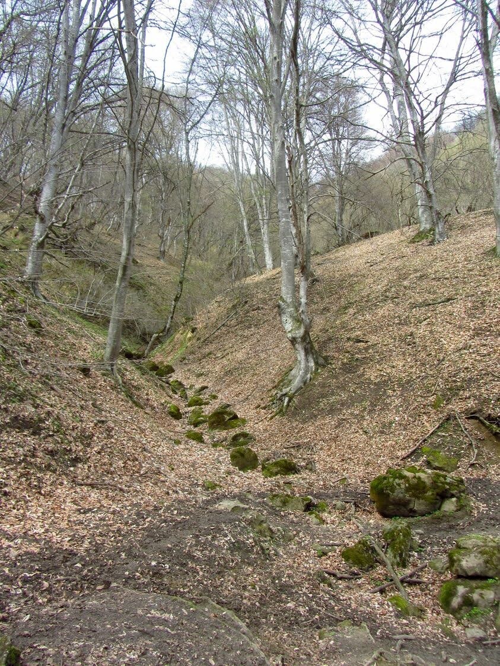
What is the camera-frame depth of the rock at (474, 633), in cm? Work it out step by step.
Edge pixels: (465, 634), (486, 634)
Real span across the line of sight: about 16.2 cm
Apparent span = 486 - 465 = 21 px
Focal length: about 400 px
Distance from the camera = focal length * real span / apparent span = 400 * 16.2 / 21 = 308.6 cm
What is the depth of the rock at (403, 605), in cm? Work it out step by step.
Edge pixels: (390, 597), (419, 617)
Real span across the line of sight: about 31.0 cm
Apparent span = sqrt((419 - 390)^2 + (617 - 597)^2) = 35 px
Distance from the camera = focal length * real span / apparent span = 400 * 31.0 / 35 = 354.3 cm
